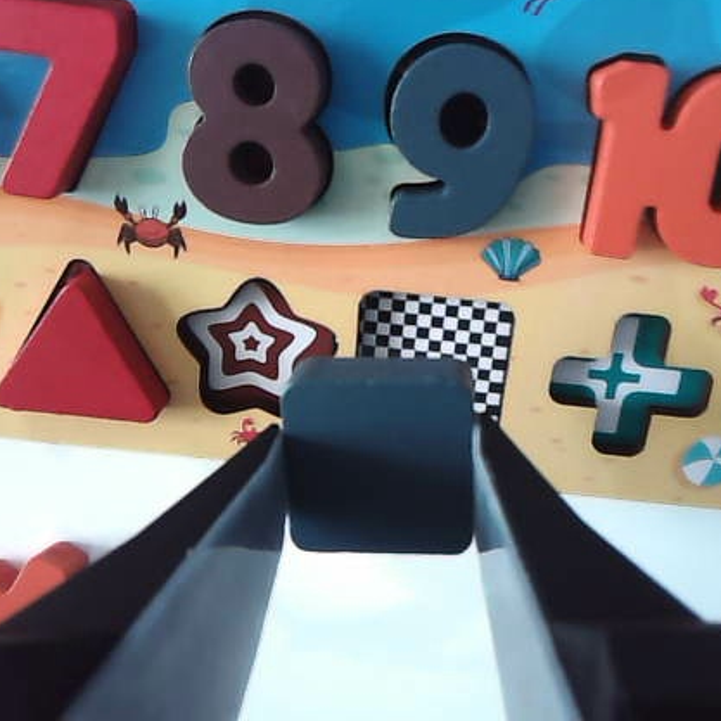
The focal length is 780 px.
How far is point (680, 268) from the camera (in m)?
0.166
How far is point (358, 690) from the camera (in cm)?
19.5
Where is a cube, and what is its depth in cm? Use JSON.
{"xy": [377, 452], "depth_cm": 11.6}
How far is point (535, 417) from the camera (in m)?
0.180
